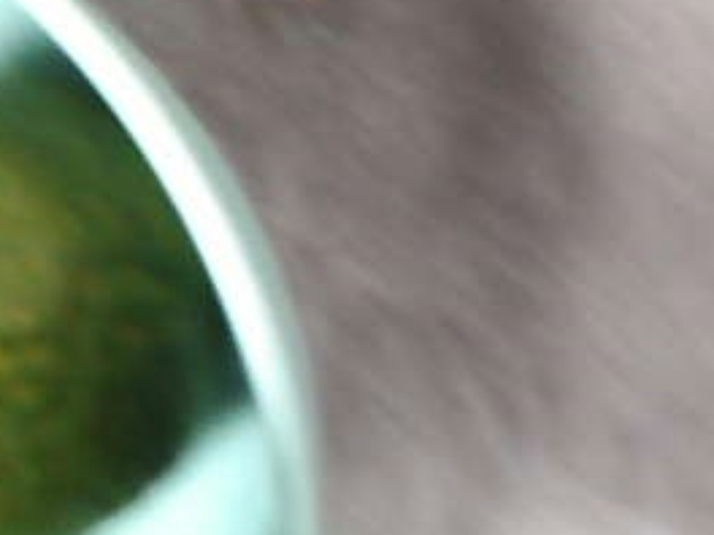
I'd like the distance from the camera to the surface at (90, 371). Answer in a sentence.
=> In this image, the depth of the surface at (90, 371) is roughly 4.1 inches.
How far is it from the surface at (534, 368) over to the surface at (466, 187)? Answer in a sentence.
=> The segment joining the surface at (534, 368) and the surface at (466, 187) has a length of 0.9 inches.
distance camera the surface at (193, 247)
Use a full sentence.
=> The camera's distance to the surface at (193, 247) comes out to 4.4 inches.
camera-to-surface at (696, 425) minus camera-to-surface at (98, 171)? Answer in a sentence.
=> The distance from the camera to the surface at (696, 425) exceeds that to the surface at (98, 171) by 1.2 inches.
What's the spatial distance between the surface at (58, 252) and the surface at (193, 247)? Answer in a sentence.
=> Taking depth into account, the surface at (58, 252) and the surface at (193, 247) are 0.5 inches apart.
